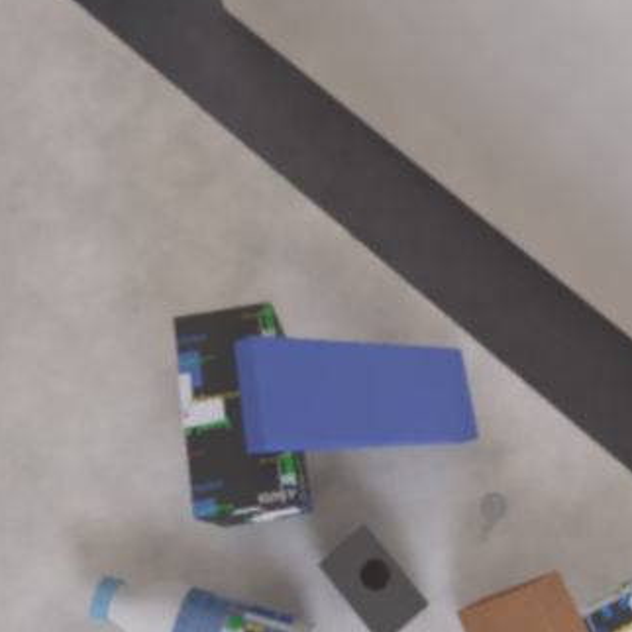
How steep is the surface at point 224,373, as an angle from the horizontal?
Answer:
approximately 0 deg
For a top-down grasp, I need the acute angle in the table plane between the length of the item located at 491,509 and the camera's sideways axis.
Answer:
approximately 69 deg
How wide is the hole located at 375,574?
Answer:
approximately 2.2cm
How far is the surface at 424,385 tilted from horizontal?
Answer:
approximately 44 deg
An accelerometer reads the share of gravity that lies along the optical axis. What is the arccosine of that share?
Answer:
approximately 16 deg
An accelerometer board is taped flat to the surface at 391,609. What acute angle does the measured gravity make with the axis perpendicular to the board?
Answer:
approximately 0 deg
